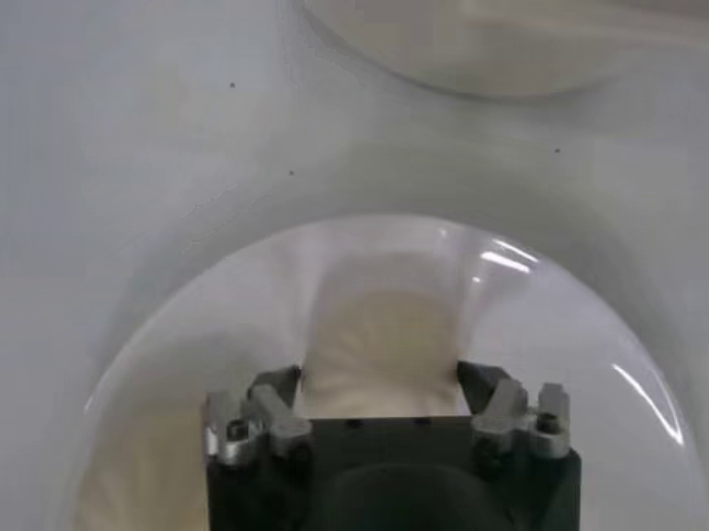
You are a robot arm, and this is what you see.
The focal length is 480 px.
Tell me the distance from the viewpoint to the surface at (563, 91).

It's about 0.275 meters away.

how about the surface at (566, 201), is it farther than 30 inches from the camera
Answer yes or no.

No

